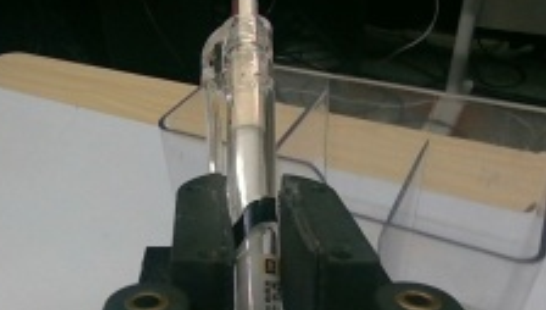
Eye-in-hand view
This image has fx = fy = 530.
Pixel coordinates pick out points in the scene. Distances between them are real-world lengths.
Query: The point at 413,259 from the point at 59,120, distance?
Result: ~31.8 centimetres
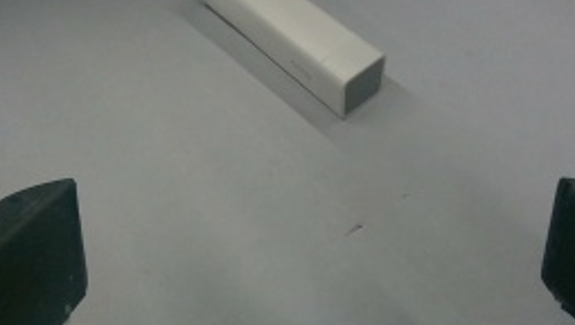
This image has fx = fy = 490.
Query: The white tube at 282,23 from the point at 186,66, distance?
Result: ~4.6 centimetres
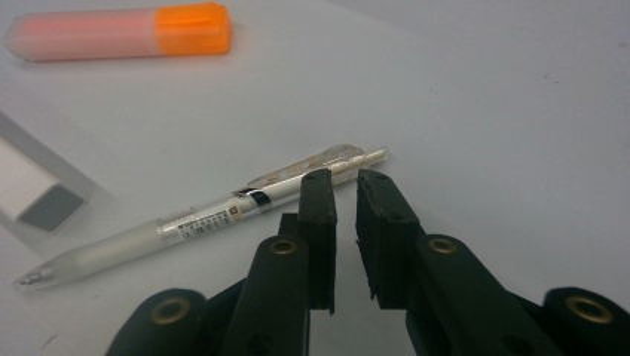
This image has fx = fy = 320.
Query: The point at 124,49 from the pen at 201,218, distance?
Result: ~11.3 centimetres
